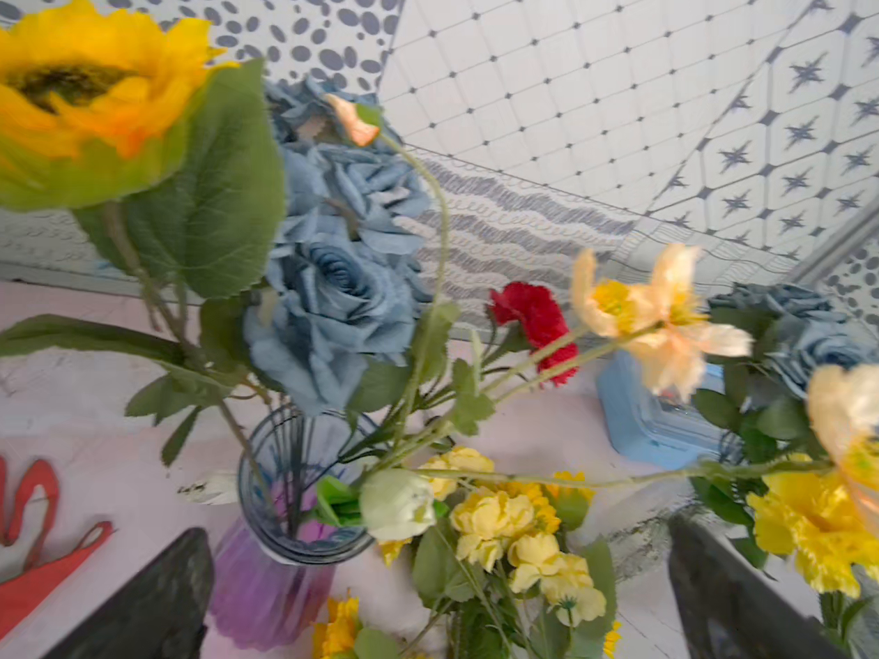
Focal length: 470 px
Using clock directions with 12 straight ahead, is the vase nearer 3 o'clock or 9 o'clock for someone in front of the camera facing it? 3 o'clock
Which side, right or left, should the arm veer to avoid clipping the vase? right
